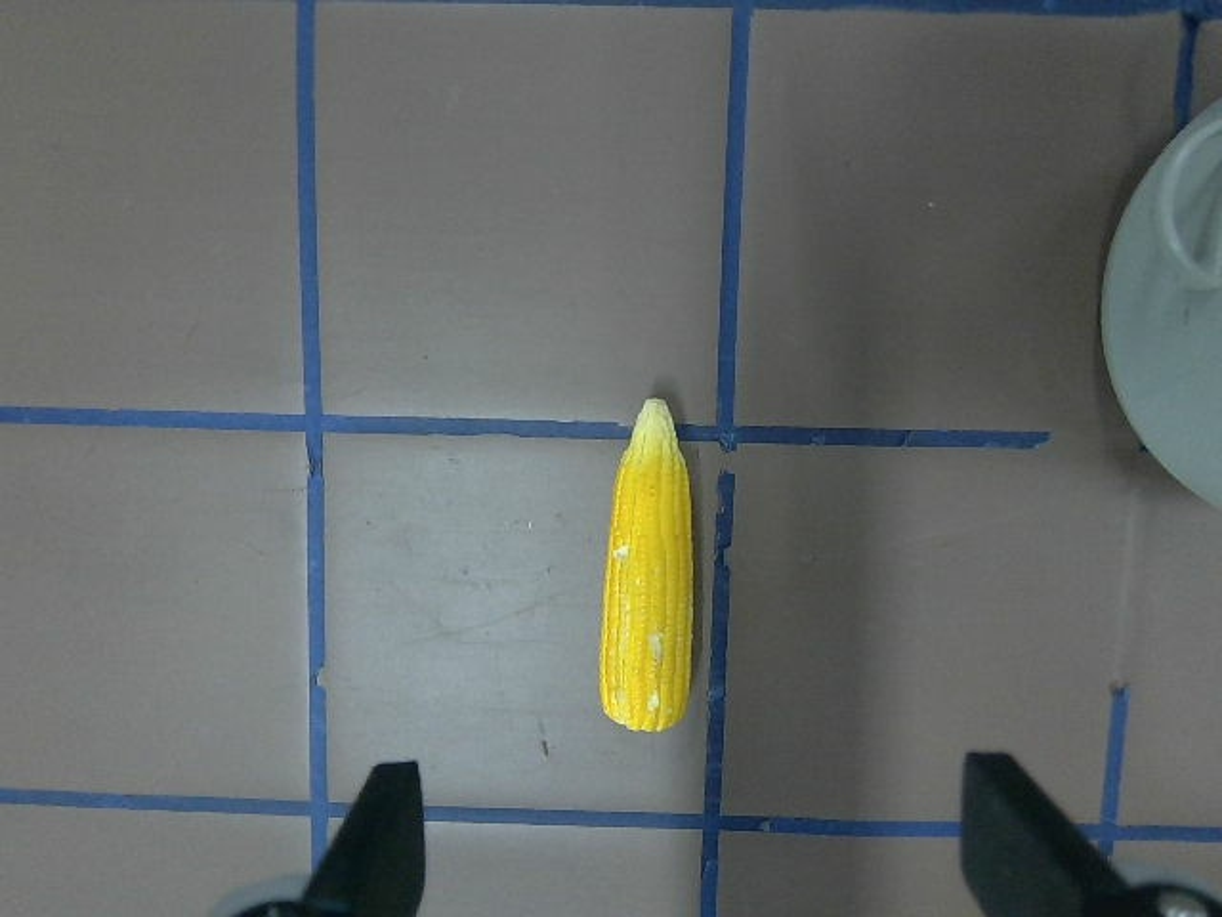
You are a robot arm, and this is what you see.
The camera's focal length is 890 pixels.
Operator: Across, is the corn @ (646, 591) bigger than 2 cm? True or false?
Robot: True.
